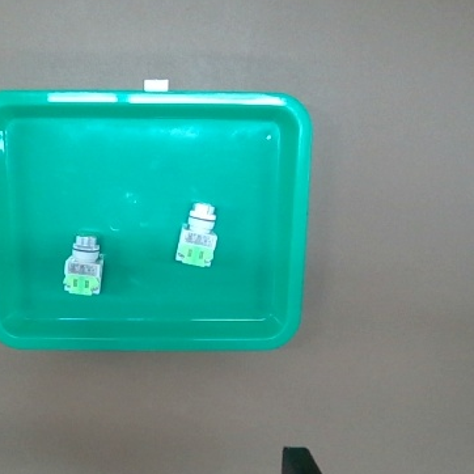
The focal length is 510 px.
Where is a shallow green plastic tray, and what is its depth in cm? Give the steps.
Location: (114, 168)
Edges: (142, 92), (142, 348)
Size in the image = 348 − 92 = 256 px
Real size ≈ 26.2 cm
Depth = focal length × real size ÷ size in the image = 510 × 26.2 ÷ 256 = 52.2 cm
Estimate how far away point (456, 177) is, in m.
0.537
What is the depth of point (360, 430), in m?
0.597
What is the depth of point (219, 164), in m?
0.531
